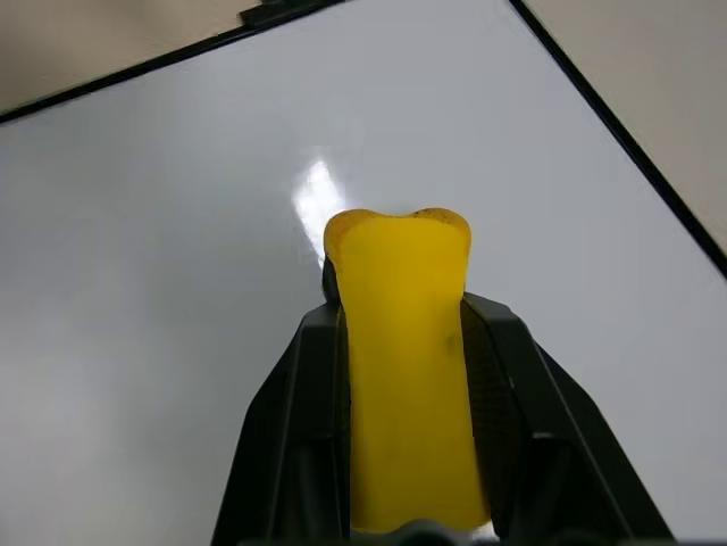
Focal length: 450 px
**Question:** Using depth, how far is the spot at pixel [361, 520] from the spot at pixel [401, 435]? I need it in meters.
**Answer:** Around 0.016 meters.

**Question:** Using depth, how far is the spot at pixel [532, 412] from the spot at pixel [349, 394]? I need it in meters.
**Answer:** Around 0.031 meters.

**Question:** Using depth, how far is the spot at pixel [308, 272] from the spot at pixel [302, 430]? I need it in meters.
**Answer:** Around 0.059 meters.

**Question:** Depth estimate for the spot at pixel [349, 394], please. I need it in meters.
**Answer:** Close to 0.080 meters.

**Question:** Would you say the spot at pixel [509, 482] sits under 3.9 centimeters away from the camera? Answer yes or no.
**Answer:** no

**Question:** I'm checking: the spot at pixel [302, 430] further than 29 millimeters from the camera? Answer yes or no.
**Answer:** yes

